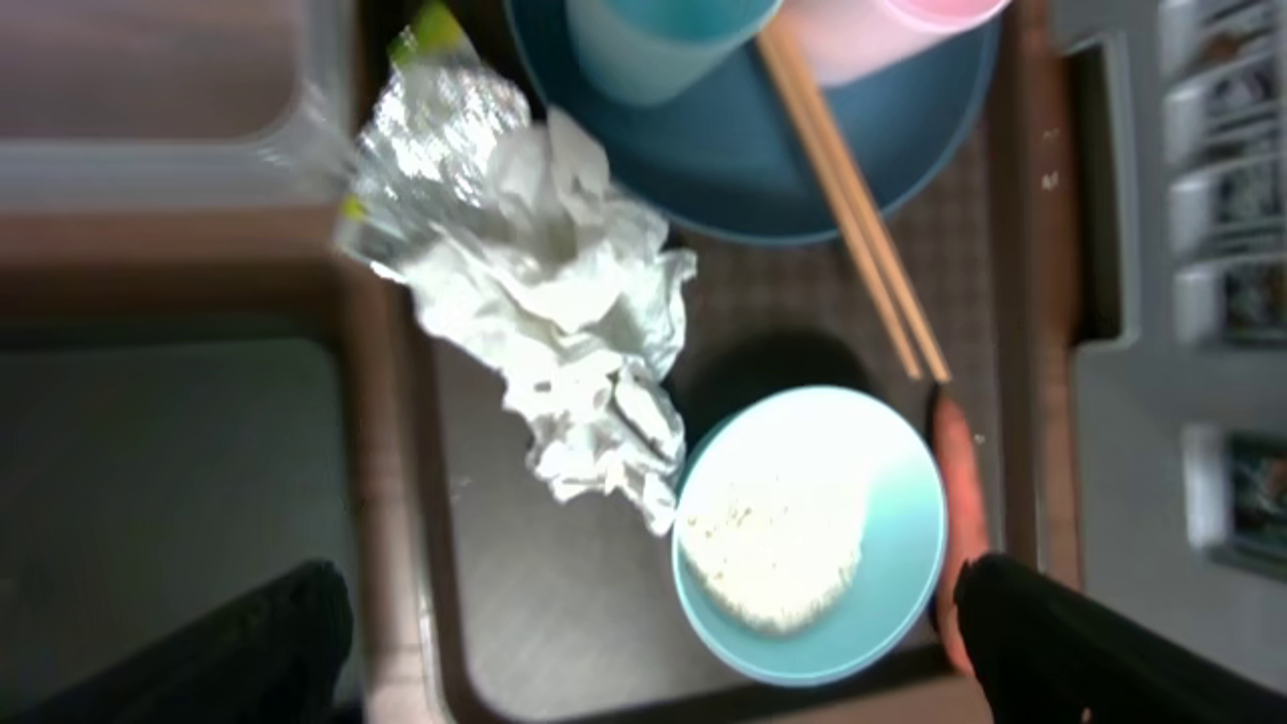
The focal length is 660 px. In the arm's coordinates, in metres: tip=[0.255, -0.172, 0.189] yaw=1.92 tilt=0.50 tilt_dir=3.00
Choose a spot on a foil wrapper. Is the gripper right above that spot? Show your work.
Foil wrapper: at (489, 214)
Spot straight below the gripper: (538, 442)
Gap right in the picture ≈ -0.019 m
Gap up in the picture ≈ 0.088 m
Picture right, in the arm's axes = (cos(yaw), sin(yaw)) = (cos(1.92), sin(1.92)) = (-0.342, 0.940)
Picture up, in the arm's axes = (-sin(yaw), cos(yaw)) = (-0.940, -0.342)
Move = gap right · picture right + gap up · picture up = -0.019 · (-0.342, 0.940) + 0.088 · (-0.940, -0.342) = (-0.076, -0.048) m
Goal = tip + move = (0.255, -0.172) + (-0.076, -0.048) = (0.179, -0.220) m
Distance to move = √((-0.076)² + (-0.048)²) = 0.090 m
Lined up (within 0.02 m)? 0.090 ≥ 0.02, so no
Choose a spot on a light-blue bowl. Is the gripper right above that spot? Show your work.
Light-blue bowl: at (819, 425)
Spot straight below the gripper: (538, 442)
Gap right in the picture ≈ 0.119 m
Gap up in the picture ≈ 0.006 m
Picture right, in the arm's axes = (cos(yaw), sin(yaw)) = (cos(1.92), sin(1.92)) = (-0.342, 0.940)
Picture up, in the arm's axes = (-sin(yaw), cos(yaw)) = (-0.940, -0.342)
Move = gap right · picture right + gap up · picture up = 0.119 · (-0.342, 0.940) + 0.006 · (-0.940, -0.342) = (-0.046, 0.110) m
Goal = tip + move = (0.255, -0.172) + (-0.046, 0.110) = (0.209, -0.062) m
Distance to move = √((-0.046)² + 0.110²) = 0.119 m
Lined up (within 0.02 m)? 0.119 ≥ 0.02, so no
